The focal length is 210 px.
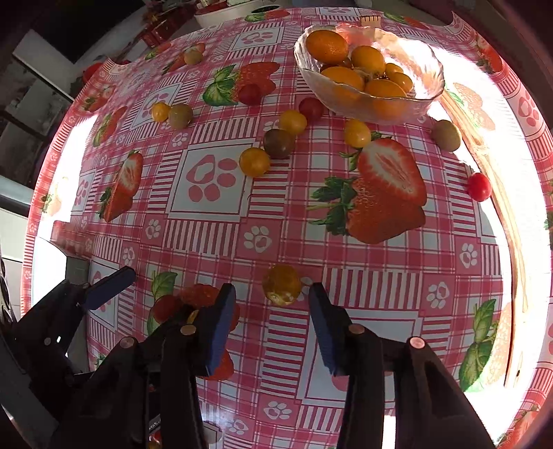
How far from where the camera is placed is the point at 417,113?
10.2 cm

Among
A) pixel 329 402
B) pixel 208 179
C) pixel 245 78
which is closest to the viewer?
pixel 329 402

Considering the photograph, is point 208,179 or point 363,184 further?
point 208,179

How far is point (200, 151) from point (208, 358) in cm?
16.3

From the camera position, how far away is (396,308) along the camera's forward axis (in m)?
0.110

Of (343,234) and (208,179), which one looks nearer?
(343,234)

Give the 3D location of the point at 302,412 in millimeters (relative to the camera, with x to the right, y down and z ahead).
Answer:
(21, 121, 108)

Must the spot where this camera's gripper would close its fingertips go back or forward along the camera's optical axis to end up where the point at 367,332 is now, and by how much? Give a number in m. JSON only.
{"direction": "back", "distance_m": 0.055}

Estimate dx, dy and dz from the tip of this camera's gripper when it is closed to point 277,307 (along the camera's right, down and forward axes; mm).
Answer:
(3, 9, -1)

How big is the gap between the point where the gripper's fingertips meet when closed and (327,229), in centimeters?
5.3

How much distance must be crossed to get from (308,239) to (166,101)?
9.67 inches

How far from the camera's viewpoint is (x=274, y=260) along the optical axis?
13.5 centimetres

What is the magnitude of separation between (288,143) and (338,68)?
7.6cm

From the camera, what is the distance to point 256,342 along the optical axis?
126 millimetres

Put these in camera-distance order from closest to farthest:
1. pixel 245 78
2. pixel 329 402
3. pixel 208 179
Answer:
pixel 329 402
pixel 208 179
pixel 245 78

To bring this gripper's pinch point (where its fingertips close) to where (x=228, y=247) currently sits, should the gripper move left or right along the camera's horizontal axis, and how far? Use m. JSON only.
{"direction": "left", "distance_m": 0.030}

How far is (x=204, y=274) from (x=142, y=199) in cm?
10.5

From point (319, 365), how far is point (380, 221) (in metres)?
0.100

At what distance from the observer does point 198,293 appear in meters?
0.143

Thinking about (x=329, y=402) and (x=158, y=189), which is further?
(x=158, y=189)

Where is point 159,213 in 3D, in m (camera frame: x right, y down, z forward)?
(-0.097, -0.019, 0.166)

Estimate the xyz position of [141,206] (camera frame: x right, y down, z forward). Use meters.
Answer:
(-0.123, -0.028, 0.174)

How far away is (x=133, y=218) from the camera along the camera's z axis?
0.175 meters

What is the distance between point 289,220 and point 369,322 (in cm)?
8.3

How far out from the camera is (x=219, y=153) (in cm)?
16.4

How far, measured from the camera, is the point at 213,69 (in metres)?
0.202

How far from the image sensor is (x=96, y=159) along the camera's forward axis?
22.7 centimetres
